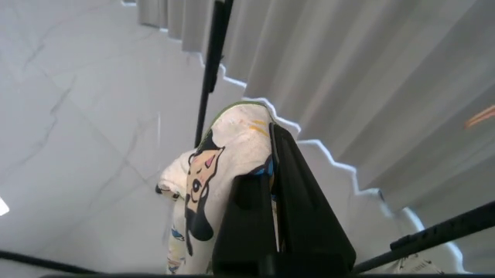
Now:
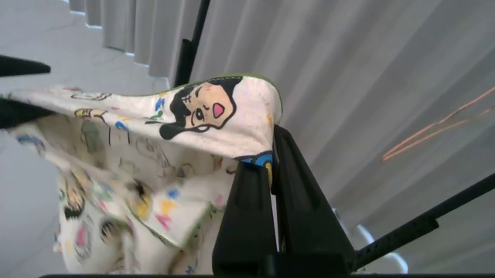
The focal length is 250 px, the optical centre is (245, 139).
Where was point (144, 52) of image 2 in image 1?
[177, 27]
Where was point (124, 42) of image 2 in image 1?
[157, 18]
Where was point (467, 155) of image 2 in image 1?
out of view
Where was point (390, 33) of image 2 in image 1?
out of view
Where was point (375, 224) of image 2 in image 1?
[426, 207]
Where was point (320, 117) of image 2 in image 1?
[366, 89]
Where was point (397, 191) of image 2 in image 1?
[456, 172]
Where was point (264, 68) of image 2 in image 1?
[302, 36]
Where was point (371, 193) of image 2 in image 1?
[423, 173]
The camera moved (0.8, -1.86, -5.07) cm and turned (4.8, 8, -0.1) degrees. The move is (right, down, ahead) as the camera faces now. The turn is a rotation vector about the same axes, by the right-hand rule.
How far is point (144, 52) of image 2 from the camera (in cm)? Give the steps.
Match in image 1: (177, 27)
Lens distortion: small
With the camera's turn undone = (177, 27) rotated by (-4.8, -8, 0.1) degrees = (141, 46)
Disparity in y = 46 - 52 = -6 px, too small to triangulate
Depth by eye ≈ 165.6 cm
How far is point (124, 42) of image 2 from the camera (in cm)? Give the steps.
Match in image 1: (157, 18)
Lens distortion: small
With the camera's turn undone = (157, 18) rotated by (-4.8, -8, 0.1) degrees = (120, 36)
Disparity in y = 36 - 42 = -6 px, too small to triangulate
Depth by eye ≈ 171.1 cm
